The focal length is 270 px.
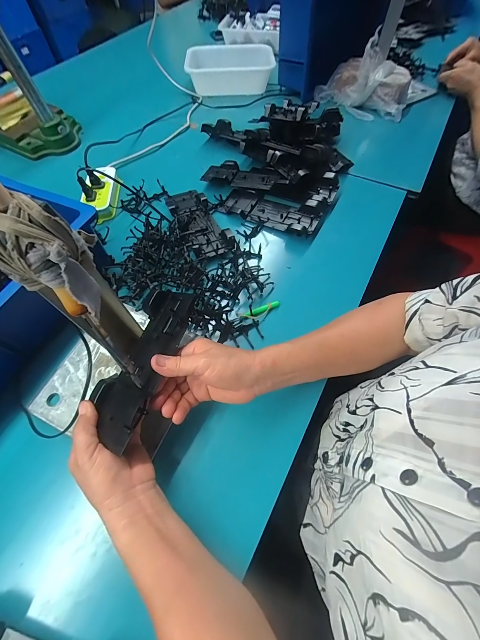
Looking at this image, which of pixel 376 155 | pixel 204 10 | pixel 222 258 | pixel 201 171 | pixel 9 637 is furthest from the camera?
pixel 204 10

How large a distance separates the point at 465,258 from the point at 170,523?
1.159 meters

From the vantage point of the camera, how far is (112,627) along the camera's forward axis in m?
0.280

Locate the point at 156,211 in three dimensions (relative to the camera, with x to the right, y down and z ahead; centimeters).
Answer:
(-17.0, -22.1, 54.9)

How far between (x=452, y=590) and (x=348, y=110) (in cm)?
89.6

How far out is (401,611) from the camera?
173 mm

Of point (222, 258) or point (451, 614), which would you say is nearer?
point (451, 614)

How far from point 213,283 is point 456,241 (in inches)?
37.39

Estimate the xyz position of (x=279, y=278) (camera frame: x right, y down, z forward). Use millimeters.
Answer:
(68, -72, 470)

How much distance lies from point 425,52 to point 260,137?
104.9 cm

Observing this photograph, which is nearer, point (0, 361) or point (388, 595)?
point (388, 595)

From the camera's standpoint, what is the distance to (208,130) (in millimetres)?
620

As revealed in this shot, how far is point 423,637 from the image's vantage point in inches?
6.26

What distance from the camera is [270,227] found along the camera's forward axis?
514 mm

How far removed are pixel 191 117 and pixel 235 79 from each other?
182 mm

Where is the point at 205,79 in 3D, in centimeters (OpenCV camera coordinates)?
(-9.6, -66.5, 73.8)

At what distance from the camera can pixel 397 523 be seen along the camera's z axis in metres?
0.192

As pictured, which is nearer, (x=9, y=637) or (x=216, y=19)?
(x=9, y=637)

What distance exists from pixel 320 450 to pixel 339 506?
0.116m

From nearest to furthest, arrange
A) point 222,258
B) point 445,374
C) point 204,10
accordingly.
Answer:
point 445,374, point 222,258, point 204,10

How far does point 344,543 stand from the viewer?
0.779 feet

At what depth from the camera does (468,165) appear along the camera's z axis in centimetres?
79.0

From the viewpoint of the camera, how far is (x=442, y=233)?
94.6 cm
